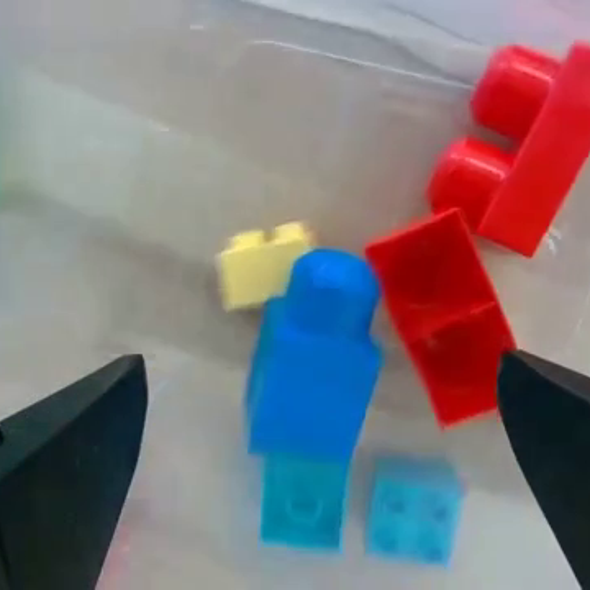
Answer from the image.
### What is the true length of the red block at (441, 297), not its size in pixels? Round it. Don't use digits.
Six centimetres

